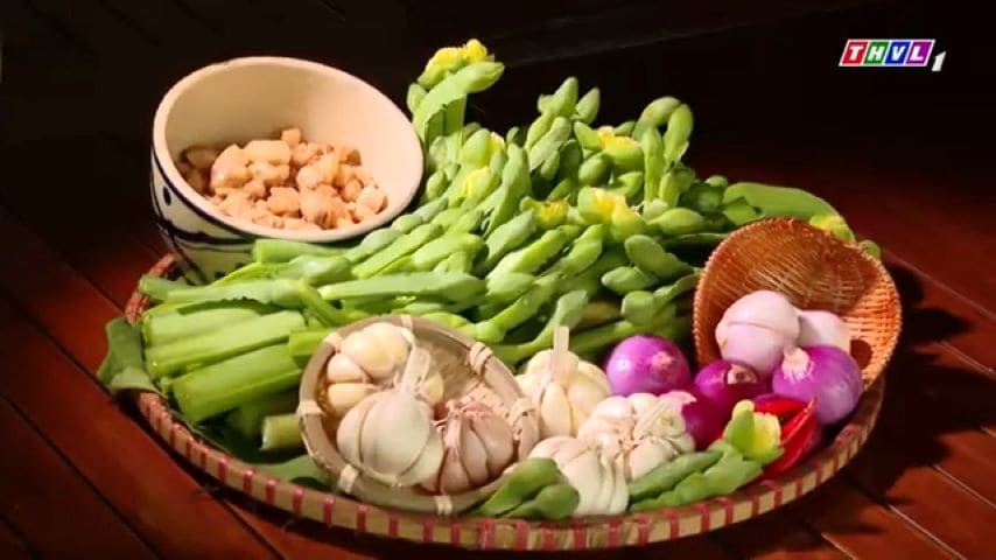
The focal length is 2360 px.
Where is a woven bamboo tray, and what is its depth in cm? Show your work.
Position in the image: (504, 530)
Endpoints: (154, 431), (836, 471)
Span in the image = sqrt((836 - 154)^2 + (471 - 431)^2) = 683 px
Physical span ≈ 31.6 cm
Distance from the camera = focal length * physical span / span in the image = 2360 * 31.6 / 683 = 109.2 cm
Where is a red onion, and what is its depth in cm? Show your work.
Position in the image: (820, 380)
Endpoints: (781, 363), (860, 398)
Span in the image = sqrt((860 - 781)^2 + (398 - 363)^2) = 86 px
Physical span ≈ 4.2 cm
Distance from the camera = focal length * physical span / span in the image = 2360 * 4.2 / 86 = 115.3 cm
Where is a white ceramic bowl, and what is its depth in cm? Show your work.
Position in the image: (265, 116)
Endpoints: (151, 183), (400, 111)
Span in the image = sqrt((400 - 151)^2 + (183 - 111)^2) = 259 px
Physical span ≈ 13.8 cm
Distance from the camera = focal length * physical span / span in the image = 2360 * 13.8 / 259 = 125.7 cm
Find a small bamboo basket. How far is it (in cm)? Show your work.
Position in the image: (458, 380)
Endpoints: (302, 436), (521, 392)
Span in the image = sqrt((521 - 302)^2 + (436 - 392)^2) = 223 px
Physical span ≈ 10.5 cm
Distance from the camera = focal length * physical span / span in the image = 2360 * 10.5 / 223 = 111.1 cm
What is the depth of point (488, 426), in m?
1.090
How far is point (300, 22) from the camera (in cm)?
142.5
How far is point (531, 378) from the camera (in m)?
1.139
